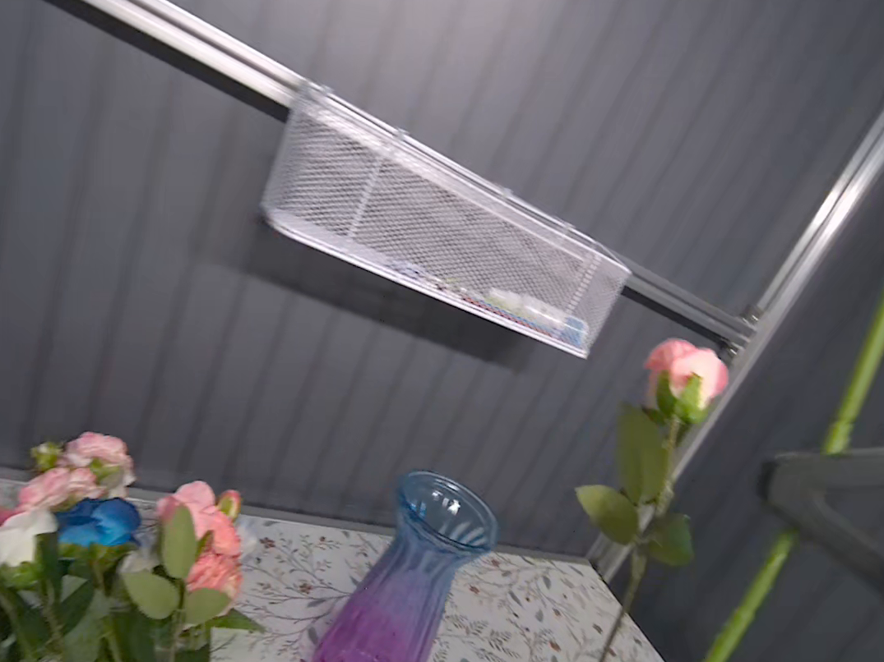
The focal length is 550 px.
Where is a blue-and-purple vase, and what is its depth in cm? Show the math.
Position in the image: (402, 595)
Edge pixels: (358, 582), (440, 624)
Span in pixels = √((440 − 358)² + (624 − 582)²) = 92 px
True span ≈ 8.0 cm
Distance = focal length × true span / span in pixels = 550 × 8.0 / 92 = 47.8 cm
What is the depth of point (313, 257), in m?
0.63
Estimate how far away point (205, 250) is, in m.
0.59
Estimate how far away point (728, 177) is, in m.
0.75
